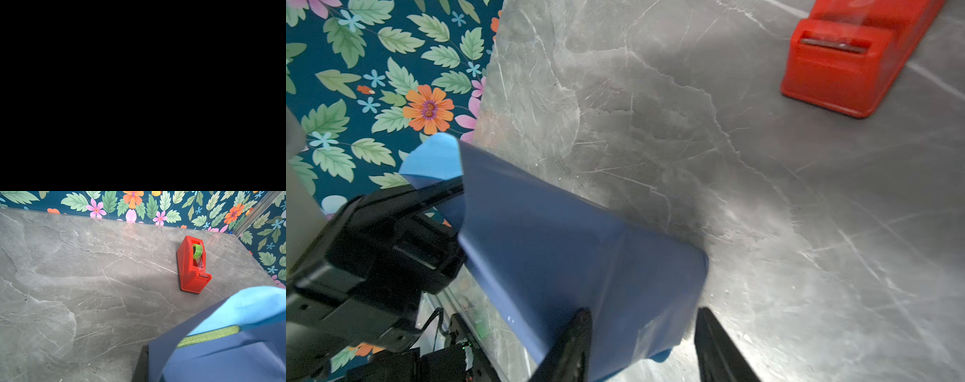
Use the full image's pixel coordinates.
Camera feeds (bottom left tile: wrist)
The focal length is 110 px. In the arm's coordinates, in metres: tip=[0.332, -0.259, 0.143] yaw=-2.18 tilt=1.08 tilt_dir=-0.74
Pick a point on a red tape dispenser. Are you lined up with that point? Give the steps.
Red tape dispenser: pixel (192, 270)
Where the gripper would land if it went straight down: (130, 361)
Error right in the image ≈ 0.139 m
Error up in the image ≈ 0.190 m
Image right, in the arm's axes = (cos(yaw), sin(yaw)) = (cos(-2.18), sin(-2.18)) = (-0.572, -0.820)
Image up, in the arm's axes = (-sin(yaw), cos(yaw)) = (0.820, -0.572)
Move = error right × image right + error up × image up = 0.139 × (-0.572, -0.820) + 0.190 × (0.820, -0.572) = (0.076, -0.223) m
Goal = tip + move = (0.332, -0.259) + (0.076, -0.223) = (0.408, -0.482) m
Distance to move = √(0.076² + (-0.223)²) = 0.236 m
Lined up (within 0.02 m)? 0.236 ≥ 0.02, so no
